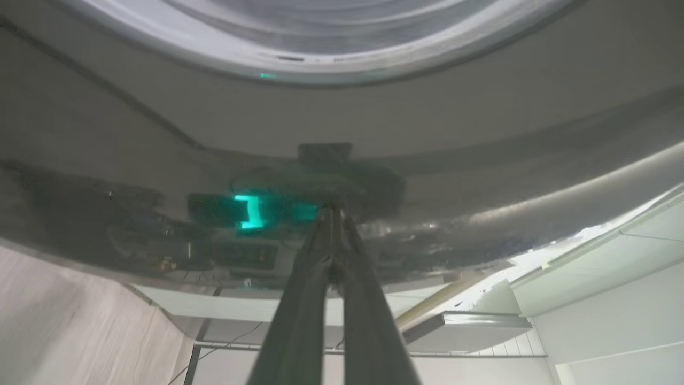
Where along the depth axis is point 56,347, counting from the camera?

58.4 cm

